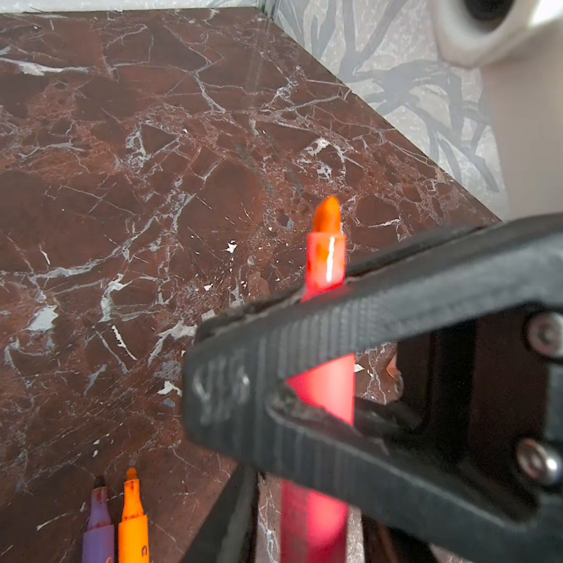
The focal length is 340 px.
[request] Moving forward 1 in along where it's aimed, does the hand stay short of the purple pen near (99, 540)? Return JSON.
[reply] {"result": true}
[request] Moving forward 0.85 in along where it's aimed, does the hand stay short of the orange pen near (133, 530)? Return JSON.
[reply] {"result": true}
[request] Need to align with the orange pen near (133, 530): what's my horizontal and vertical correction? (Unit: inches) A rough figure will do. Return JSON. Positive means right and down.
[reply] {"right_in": -4, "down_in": 5}
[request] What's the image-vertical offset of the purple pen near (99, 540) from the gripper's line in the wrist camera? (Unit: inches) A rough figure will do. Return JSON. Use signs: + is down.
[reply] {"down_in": 5}
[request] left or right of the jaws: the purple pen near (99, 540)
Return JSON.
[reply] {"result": "left"}
